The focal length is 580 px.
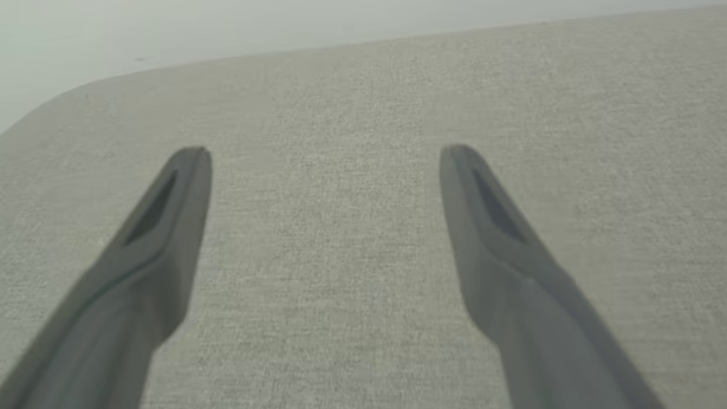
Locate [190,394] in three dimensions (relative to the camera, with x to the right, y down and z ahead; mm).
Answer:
(-68, 74, 237)

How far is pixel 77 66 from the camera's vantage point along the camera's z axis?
0.752 metres

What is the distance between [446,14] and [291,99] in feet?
1.054

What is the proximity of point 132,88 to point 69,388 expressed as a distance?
0.471 meters

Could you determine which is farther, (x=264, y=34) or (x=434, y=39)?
(x=264, y=34)

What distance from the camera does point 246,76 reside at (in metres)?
0.465

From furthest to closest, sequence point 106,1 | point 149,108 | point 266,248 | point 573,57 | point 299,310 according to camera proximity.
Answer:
point 106,1 → point 149,108 → point 573,57 → point 266,248 → point 299,310

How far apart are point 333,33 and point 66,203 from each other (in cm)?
41.2

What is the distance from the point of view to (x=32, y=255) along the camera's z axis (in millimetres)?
322

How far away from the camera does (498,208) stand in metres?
0.089

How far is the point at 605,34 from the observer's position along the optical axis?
0.420m

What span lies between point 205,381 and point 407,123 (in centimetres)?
19.0

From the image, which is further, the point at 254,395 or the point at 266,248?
the point at 266,248

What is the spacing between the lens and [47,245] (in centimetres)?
32.8

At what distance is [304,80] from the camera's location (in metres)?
0.434

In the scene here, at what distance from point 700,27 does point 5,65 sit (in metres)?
0.821

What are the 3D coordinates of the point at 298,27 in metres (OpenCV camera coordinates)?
(-0.078, -0.215, 0.682)

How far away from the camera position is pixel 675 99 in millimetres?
327

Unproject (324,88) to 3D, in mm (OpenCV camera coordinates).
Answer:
(-28, -86, 416)

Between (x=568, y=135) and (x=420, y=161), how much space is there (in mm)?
82

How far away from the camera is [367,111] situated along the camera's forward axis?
37.7cm

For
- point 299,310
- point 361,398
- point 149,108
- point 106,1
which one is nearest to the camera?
point 361,398

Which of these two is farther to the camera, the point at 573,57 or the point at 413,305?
the point at 573,57
